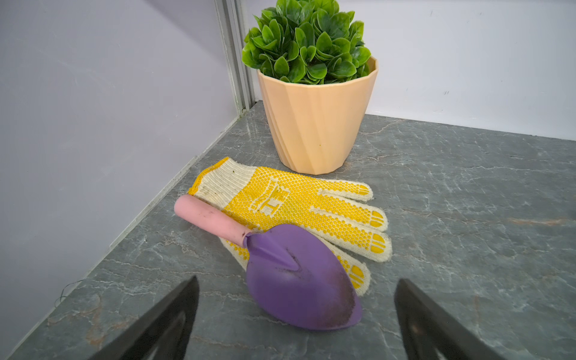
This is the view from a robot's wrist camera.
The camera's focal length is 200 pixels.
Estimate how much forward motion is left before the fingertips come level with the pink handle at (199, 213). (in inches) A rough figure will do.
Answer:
about 5 inches
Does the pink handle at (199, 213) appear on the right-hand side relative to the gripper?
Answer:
no
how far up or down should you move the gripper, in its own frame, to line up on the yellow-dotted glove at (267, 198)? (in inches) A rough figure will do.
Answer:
down 2 inches
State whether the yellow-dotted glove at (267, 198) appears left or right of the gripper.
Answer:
left
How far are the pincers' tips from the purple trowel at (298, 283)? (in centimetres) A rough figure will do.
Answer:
about 8 centimetres
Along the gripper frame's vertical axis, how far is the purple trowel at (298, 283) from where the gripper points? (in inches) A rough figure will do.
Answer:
down 2 inches
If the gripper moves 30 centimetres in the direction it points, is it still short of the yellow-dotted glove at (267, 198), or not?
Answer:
no
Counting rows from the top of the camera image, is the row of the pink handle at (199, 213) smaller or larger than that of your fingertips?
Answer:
smaller
